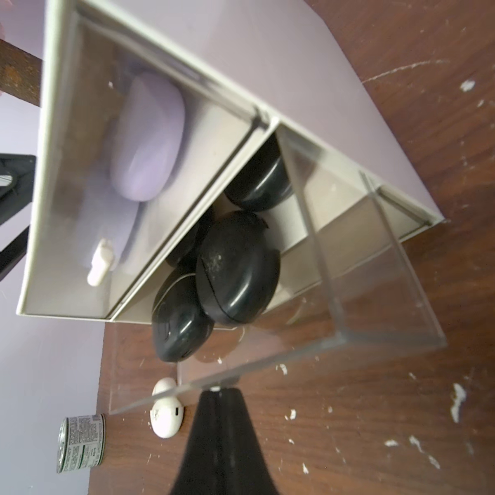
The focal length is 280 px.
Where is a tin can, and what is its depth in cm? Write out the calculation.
Location: (81, 434)
Opposite edges: (59, 443), (104, 443)
Size in pixels = 104 - 59 = 45 px
Physical size ≈ 6.9 cm
Depth = focal length · physical size / size in pixels = 280 · 6.9 / 45 = 42.9 cm
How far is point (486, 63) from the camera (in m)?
0.116
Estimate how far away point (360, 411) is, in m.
0.132
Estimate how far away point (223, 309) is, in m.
0.133
